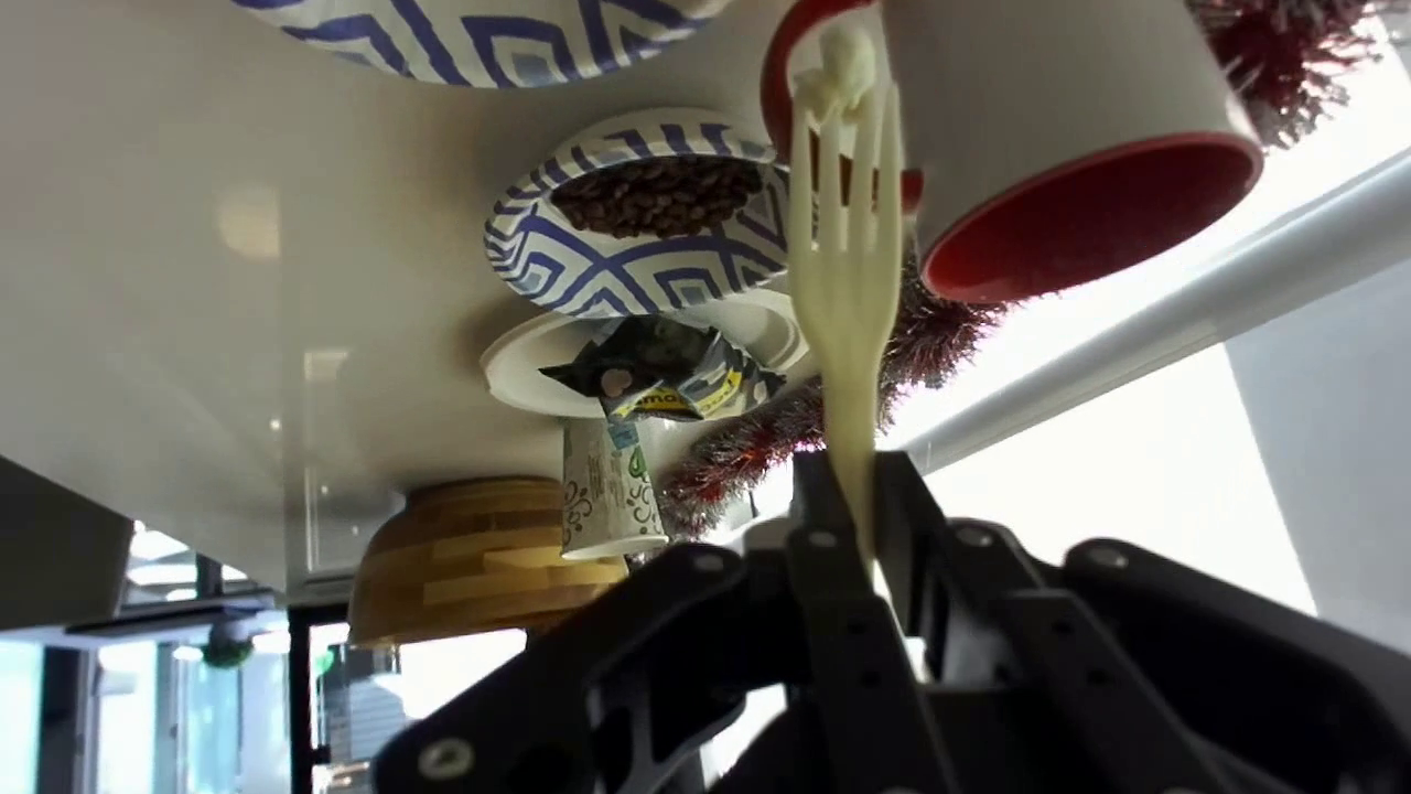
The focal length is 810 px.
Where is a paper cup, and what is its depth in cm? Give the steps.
Pixel: (604, 496)
Opposite edges: (563, 489), (652, 489)
Apparent span = 652 - 563 = 89 px
Actual span: about 7.1 cm
Depth = focal length * actual span / apparent span = 810 * 7.1 / 89 = 64.6 cm
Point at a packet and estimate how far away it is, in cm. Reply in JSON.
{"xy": [663, 368], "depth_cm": 44.8}
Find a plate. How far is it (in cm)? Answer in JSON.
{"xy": [518, 366], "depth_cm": 50.2}
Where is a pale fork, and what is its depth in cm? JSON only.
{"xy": [848, 291], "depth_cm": 17.3}
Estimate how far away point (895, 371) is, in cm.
55.8
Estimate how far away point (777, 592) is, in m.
0.122
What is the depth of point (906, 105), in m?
0.230
